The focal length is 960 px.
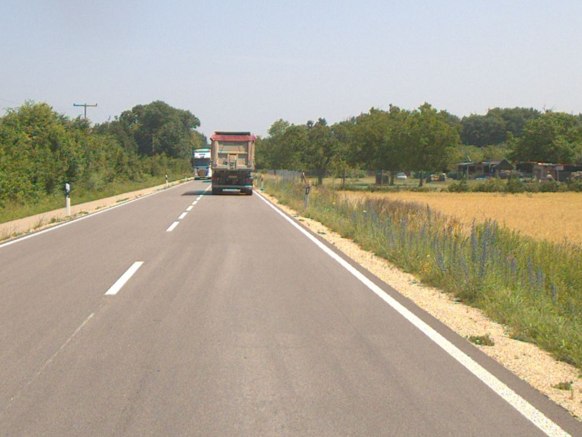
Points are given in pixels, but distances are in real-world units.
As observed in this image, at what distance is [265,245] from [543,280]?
861 centimetres

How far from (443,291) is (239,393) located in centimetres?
710

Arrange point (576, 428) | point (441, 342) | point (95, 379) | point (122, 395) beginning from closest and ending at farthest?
point (576, 428) → point (122, 395) → point (95, 379) → point (441, 342)

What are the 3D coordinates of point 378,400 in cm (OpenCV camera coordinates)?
(59, 117, 658)

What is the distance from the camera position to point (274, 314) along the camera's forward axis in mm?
10123

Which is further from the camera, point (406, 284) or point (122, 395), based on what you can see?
point (406, 284)

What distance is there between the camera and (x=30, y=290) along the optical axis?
40.8 ft

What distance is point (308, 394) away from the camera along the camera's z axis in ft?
22.0

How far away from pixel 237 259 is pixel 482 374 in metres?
9.48

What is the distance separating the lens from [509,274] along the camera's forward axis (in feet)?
41.5

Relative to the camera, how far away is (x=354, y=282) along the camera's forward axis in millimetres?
13282

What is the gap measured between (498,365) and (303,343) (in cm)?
178

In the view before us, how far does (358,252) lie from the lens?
1888cm

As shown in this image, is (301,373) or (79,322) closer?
(301,373)

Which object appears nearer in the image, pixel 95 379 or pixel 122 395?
pixel 122 395

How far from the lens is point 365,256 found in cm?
1819

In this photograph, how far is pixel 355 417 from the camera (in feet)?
20.2

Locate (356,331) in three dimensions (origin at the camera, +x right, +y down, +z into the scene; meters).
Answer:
(0.63, 1.04, 9.34)

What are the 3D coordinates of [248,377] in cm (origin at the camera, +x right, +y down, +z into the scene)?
(-32, 113, 721)

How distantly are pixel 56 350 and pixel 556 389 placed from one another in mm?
4085

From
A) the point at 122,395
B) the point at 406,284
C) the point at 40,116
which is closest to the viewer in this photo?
the point at 122,395

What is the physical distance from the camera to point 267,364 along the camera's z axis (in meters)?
7.73

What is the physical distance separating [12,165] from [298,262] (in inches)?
1075
